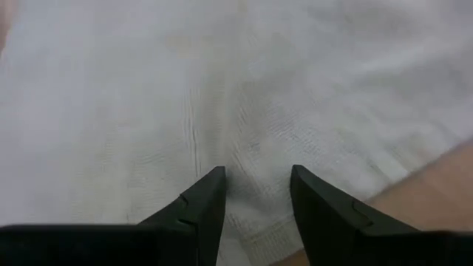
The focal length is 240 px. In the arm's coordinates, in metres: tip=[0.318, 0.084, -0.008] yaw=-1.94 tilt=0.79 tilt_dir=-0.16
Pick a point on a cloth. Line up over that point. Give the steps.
Cloth: pixel (160, 89)
Spot straight below the gripper: (261, 177)
Offset right in the image ≈ -0.059 m
Offset up in the image ≈ 0.056 m
Image right, in the arm's axes = (cos(yaw), sin(yaw)) = (cos(-1.94), sin(-1.94)) = (-0.361, -0.933)
Image up, in the arm's axes = (-sin(yaw), cos(yaw)) = (0.933, -0.361)
Move = offset right × image right + offset up × image up = -0.059 × (-0.361, -0.933) + 0.056 × (0.933, -0.361) = (0.074, 0.035) m
Target = tip + move = (0.318, 0.084) + (0.074, 0.035) = (0.392, 0.119) m
Length of the move = √(0.074² + 0.035²) = 0.082 m
Lined up before the move (within 0.02 m)? 0.082 ≥ 0.02, so no
